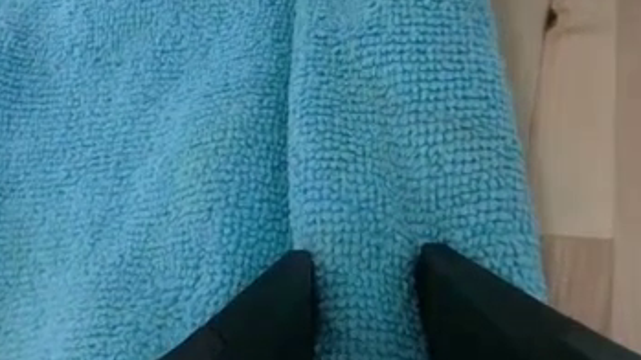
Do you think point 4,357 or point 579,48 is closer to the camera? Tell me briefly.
From the camera's viewpoint, the closer of point 4,357 and point 579,48 is point 579,48.
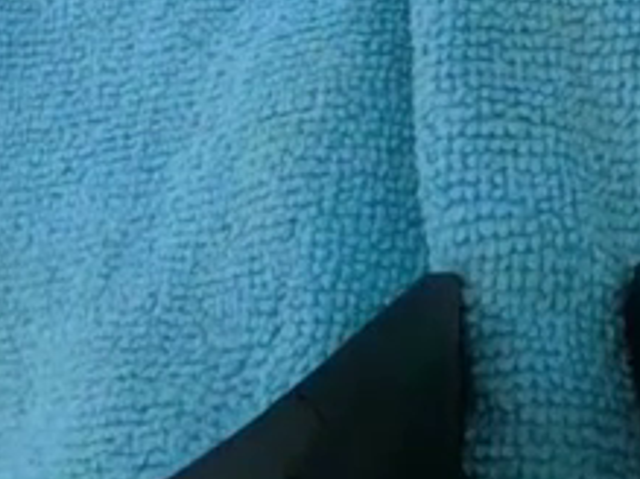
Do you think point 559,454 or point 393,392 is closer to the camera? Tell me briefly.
From the camera's viewpoint, the closer of point 559,454 and point 393,392 is point 393,392.
